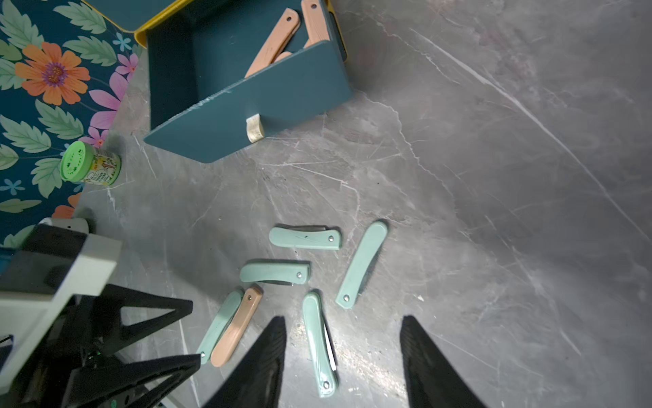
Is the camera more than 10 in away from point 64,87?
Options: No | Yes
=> Yes
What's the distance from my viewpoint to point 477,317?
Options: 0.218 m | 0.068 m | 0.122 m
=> 0.218 m
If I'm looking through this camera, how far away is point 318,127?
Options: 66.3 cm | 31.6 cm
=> 31.6 cm
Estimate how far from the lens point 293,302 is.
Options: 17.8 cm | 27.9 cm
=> 27.9 cm
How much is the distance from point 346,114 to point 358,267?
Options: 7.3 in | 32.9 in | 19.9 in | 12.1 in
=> 7.3 in
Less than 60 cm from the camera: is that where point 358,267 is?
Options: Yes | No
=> Yes
